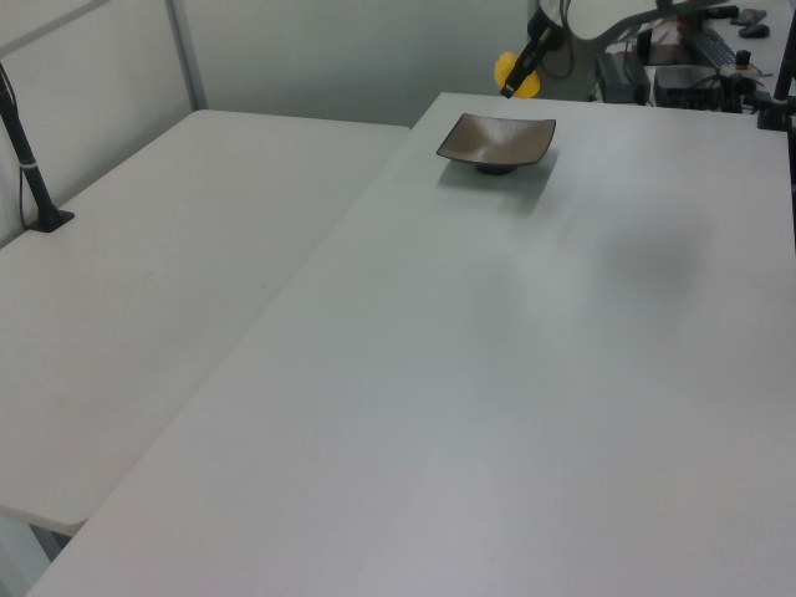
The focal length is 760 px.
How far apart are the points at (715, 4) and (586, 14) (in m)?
0.174
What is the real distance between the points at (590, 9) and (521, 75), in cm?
23.7
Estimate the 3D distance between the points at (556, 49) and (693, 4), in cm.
31.3
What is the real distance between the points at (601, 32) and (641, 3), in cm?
6.9
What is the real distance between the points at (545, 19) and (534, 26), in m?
0.028
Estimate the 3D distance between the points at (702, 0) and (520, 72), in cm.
36.4
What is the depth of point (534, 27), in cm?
127.2
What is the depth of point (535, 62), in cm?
132.2
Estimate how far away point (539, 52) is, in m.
1.291
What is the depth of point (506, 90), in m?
1.370
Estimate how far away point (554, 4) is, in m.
1.215
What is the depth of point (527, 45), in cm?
131.2
